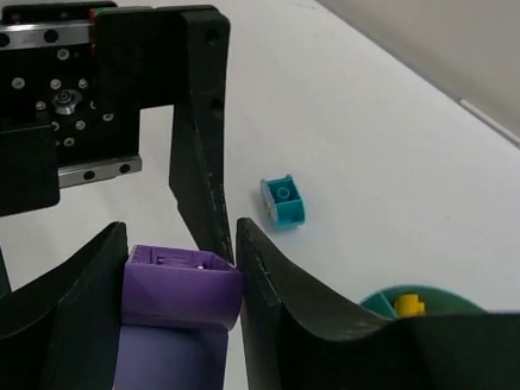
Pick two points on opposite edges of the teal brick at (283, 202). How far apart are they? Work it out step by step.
Real size ≈ 5.5 cm
Endpoints: (276, 179), (291, 226)
Size in the image = √((291 - 276)² + (226 - 179)²) = 49 px
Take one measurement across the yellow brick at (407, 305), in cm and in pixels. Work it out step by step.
Real size ≈ 2.4 cm
Endpoints: (394, 307), (423, 303)
Size in the image = √((423 - 394)² + (307 - 303)²) = 29 px
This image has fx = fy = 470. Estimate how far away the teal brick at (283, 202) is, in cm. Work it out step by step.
Depth = focal length × real size / size in the image = 470 × 5.5 / 49 = 52.8 cm
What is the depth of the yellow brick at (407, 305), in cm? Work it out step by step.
Depth = focal length × real size / size in the image = 470 × 2.4 / 29 = 38.9 cm
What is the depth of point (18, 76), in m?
0.200
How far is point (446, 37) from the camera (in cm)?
67.9
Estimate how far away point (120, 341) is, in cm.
12.7
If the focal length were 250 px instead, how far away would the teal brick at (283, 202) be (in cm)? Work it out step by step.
Depth = focal length × real size / size in the image = 250 × 5.5 / 49 = 28.1 cm
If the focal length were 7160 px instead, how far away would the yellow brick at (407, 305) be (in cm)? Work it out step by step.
Depth = focal length × real size / size in the image = 7160 × 2.4 / 29 = 592.6 cm
